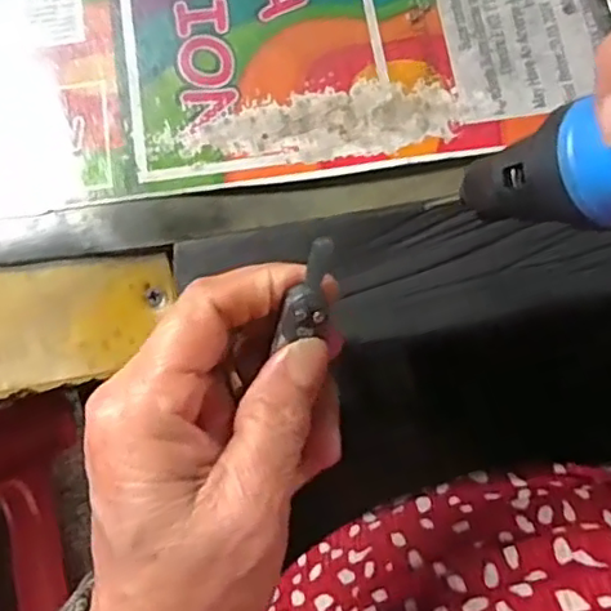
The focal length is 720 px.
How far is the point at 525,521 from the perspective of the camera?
34.1 centimetres

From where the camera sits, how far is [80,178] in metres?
0.28

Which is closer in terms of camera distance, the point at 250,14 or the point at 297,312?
the point at 297,312

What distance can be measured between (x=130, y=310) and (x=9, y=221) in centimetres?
6.0

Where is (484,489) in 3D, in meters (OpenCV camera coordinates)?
(0.087, 0.087, 0.372)

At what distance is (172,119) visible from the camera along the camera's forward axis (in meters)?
0.29

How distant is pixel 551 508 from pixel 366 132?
0.633 ft

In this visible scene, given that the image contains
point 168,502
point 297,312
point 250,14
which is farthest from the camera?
point 250,14

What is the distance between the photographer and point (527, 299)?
27.5 cm

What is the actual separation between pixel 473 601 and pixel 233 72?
232mm

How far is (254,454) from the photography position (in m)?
0.21

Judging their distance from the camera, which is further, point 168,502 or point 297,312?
point 297,312

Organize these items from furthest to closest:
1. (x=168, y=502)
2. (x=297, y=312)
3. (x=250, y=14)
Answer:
(x=250, y=14)
(x=297, y=312)
(x=168, y=502)

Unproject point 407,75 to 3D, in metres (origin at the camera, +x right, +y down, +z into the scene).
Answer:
(0.043, -0.099, 0.296)

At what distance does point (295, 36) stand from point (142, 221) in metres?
0.10

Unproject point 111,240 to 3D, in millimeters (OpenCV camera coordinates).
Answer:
(-77, -27, 281)

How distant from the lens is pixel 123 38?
0.969 feet

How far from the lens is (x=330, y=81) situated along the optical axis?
29.5 centimetres

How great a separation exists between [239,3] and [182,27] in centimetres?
2.7

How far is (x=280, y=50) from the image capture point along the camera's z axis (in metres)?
0.30

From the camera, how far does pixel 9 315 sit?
0.912 ft

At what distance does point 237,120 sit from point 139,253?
0.222 ft
